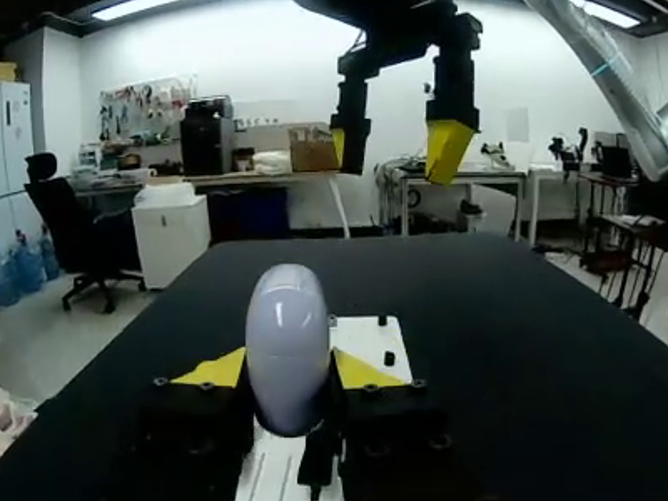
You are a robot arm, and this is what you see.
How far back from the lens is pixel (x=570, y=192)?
3088 millimeters
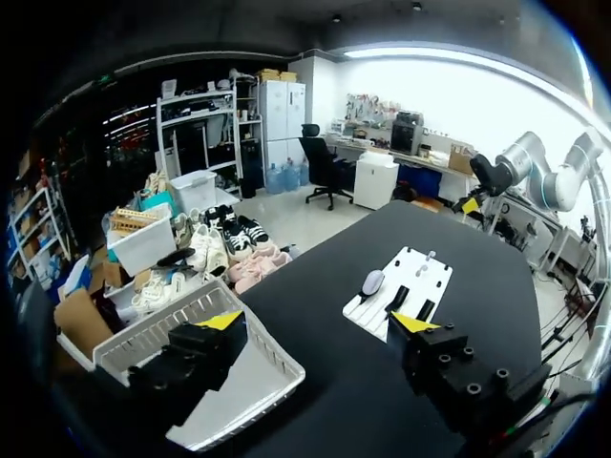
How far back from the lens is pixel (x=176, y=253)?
691 millimeters
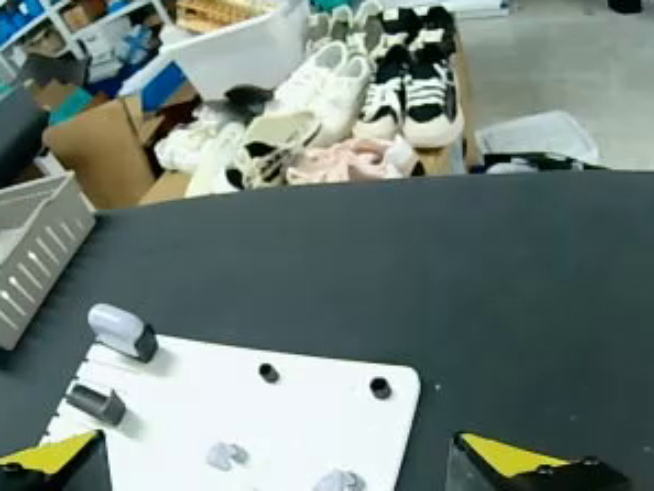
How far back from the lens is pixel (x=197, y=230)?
477 millimeters
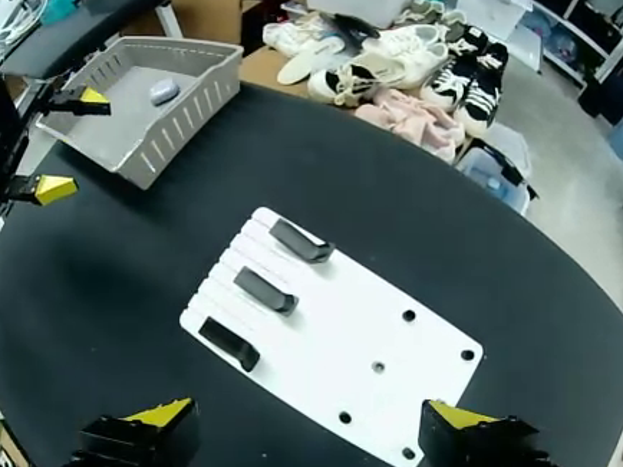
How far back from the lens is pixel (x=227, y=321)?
293 millimeters
